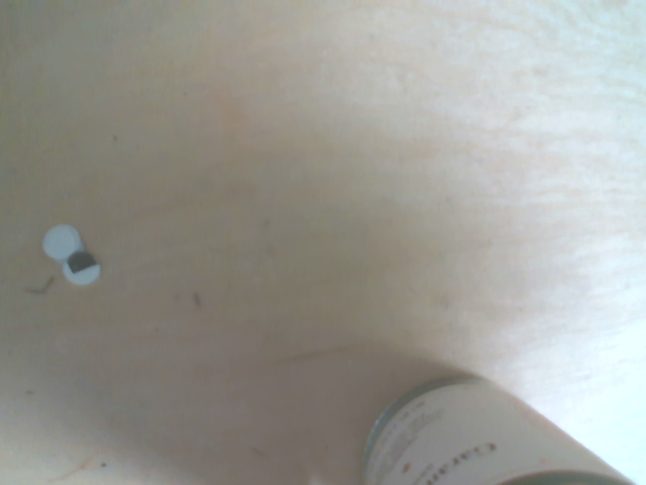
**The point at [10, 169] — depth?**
14.4 centimeters

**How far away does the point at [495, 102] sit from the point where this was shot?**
15.0 centimeters

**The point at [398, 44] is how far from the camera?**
14.7 centimeters

